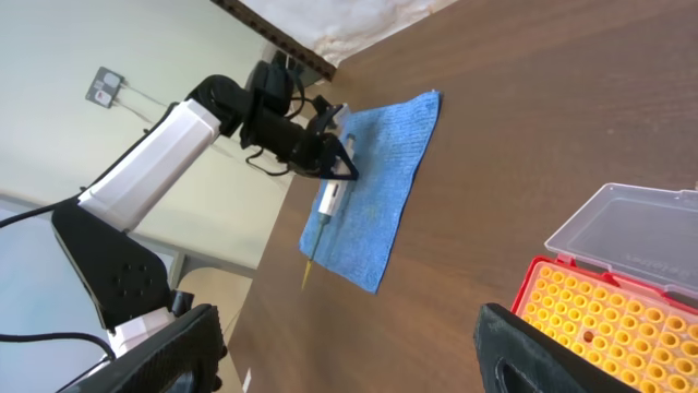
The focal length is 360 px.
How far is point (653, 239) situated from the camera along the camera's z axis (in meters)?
0.251

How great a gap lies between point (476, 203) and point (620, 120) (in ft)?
0.495

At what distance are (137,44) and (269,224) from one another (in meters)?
0.946

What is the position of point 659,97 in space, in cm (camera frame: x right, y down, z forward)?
(25.0, -8.0, 28.3)

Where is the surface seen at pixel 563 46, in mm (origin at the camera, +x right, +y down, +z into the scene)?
(230, -161, 377)

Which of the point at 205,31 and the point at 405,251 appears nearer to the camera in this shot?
the point at 405,251

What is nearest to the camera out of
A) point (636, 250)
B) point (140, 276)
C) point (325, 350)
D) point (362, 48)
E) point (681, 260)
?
point (681, 260)

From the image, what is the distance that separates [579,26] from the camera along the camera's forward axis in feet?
1.209

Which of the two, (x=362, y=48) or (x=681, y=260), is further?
(x=362, y=48)

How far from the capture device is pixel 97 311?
348mm

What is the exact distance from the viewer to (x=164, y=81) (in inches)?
57.99

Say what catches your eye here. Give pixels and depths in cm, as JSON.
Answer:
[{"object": "orange tip box", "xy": [611, 317], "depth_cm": 21.1}, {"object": "pipette", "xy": [332, 197], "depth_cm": 65.0}, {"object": "blue cloth", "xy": [393, 164], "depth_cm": 56.2}]

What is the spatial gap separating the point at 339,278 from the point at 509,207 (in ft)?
0.999

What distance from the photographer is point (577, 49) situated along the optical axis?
1.183ft

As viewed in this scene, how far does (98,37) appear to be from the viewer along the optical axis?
1.350 m

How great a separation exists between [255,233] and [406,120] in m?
1.335

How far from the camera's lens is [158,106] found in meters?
1.469

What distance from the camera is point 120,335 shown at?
0.351 m
